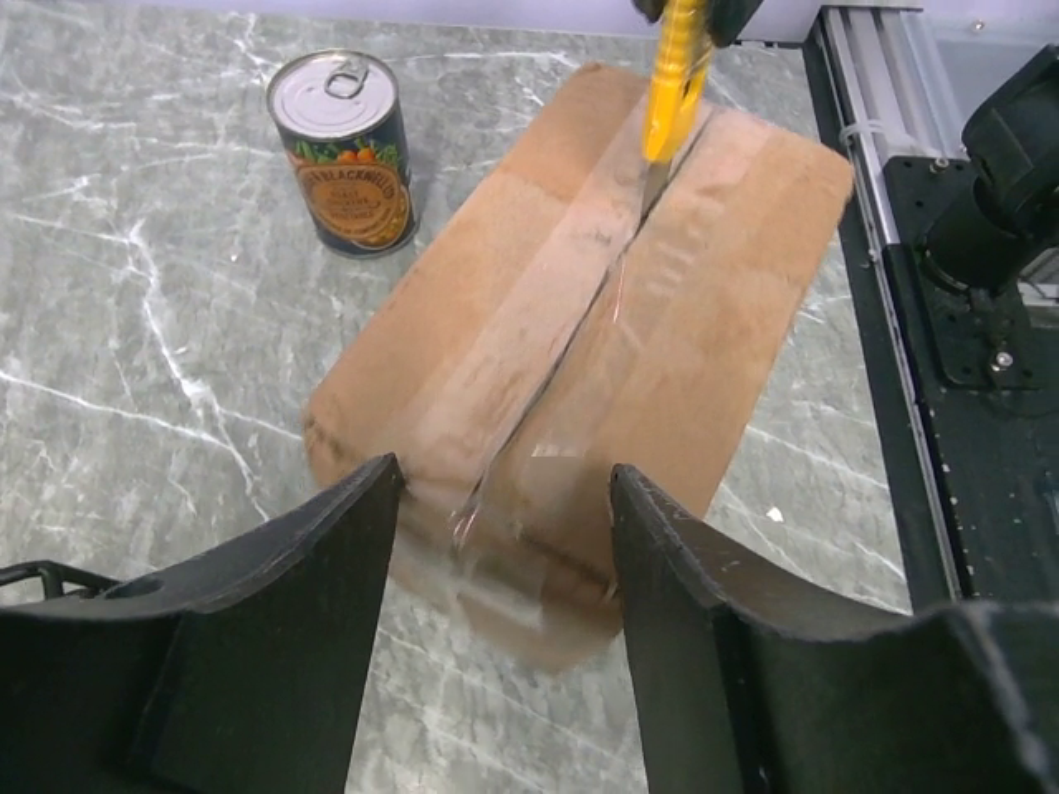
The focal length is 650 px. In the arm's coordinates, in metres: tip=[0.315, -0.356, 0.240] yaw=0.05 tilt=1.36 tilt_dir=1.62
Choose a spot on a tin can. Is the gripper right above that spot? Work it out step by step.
Tin can: pixel (333, 98)
Spot straight below the gripper: (502, 484)
Offset right in the image ≈ -0.110 m
Offset up in the image ≈ 0.271 m
Image right, in the arm's axes = (cos(yaw), sin(yaw)) = (cos(0.05), sin(0.05)) = (0.999, 0.050)
Image up, in the arm's axes = (-sin(yaw), cos(yaw)) = (-0.050, 0.999)
Move = offset right · image right + offset up · image up = -0.110 · (0.999, 0.050) + 0.271 · (-0.050, 0.999) = (-0.123, 0.265) m
New position = tip + move = (0.315, -0.356) + (-0.123, 0.265) = (0.192, -0.091) m
Distance to move = √((-0.123)² + 0.265²) = 0.292 m
Lined up (within 0.02 m)? 0.292 ≥ 0.02, so no
